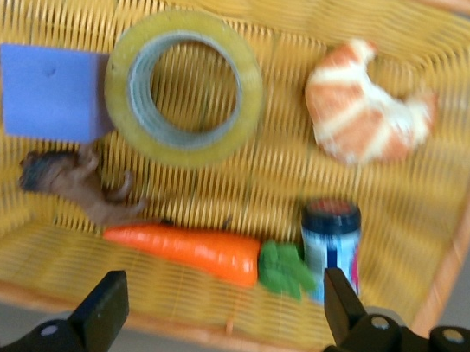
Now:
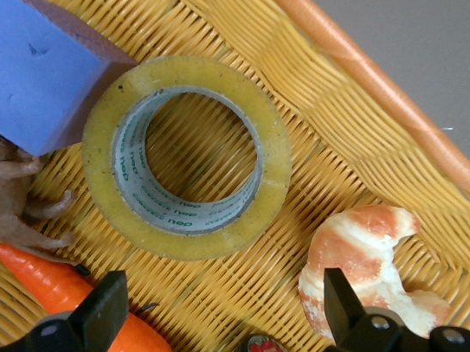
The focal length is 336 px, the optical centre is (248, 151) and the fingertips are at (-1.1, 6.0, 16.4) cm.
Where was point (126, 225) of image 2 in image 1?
[170, 158]
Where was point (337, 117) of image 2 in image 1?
[269, 3]
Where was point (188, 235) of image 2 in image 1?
[213, 142]
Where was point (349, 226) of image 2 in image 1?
[321, 73]
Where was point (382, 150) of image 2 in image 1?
[313, 6]
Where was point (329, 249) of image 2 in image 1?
[317, 98]
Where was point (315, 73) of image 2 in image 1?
out of view
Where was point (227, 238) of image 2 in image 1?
[240, 126]
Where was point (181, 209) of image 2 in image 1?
[204, 134]
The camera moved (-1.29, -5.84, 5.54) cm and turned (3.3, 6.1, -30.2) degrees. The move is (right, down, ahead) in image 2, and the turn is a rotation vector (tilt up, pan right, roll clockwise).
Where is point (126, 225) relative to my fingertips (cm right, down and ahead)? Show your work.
Same point in image 1: (170, 158)
Lens distortion: small
Corrected for the turn = (170, 158) rotated by (-3.3, -6.1, 30.2) degrees = (135, 126)
Disparity in y = 126 - 225 = -99 px
Pixels from centre = 126 - 151 = -25 px
Depth = (focal length × move down - pixels from centre × move ahead) / disparity = (336 × (-5.84) - (-25) × 5.54) / (-99) = (-1962.24 - (-138.5)) / (-99) = -1823.74 / (-99) = 18.4 cm
Right of the camera = (x - centre x) × depth / focal length = (126 - 248) × 18.4 / 336 = -6.7 cm
Down from the camera = (y - centre y) × depth / focal length = (225 - 151) × 18.4 / 336 = 4.1 cm
From the fingertips = (right, down, depth) - fingertips = (-6.7, 4.1, 18.4) - (-1.1, 6.0, 16.4) = (-5.6, -1.9, 2.0) cm
Is that point where the fingertips would close? no
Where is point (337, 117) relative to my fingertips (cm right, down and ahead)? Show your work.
Same point in image 1: (269, 3)
Lens distortion: small
Corrected for the turn = (269, 3) rotated by (-3.3, -6.1, 30.2) degrees = (299, 47)
Disparity in y = 47 - 117 = -70 px
Pixels from centre = 47 - 151 = -104 px
Depth = (focal length × move down - pixels from centre × move ahead) / disparity = (336 × (-5.84) - (-104) × 5.54) / (-70) = (-1962.24 - (-576.16)) / (-70) = -1386.08 / (-70) = 19.8 cm
Right of the camera = (x - centre x) × depth / focal length = (337 - 248) × 19.8 / 336 = 5.2 cm
Down from the camera = (y - centre y) × depth / focal length = (117 - 151) × 19.8 / 336 = -2.0 cm
From the fingertips = (right, down, depth) - fingertips = (5.2, -2.0, 19.8) - (-1.1, 6.0, 16.4) = (6.3, -8.0, 3.4) cm
Is that point where the fingertips would close? no
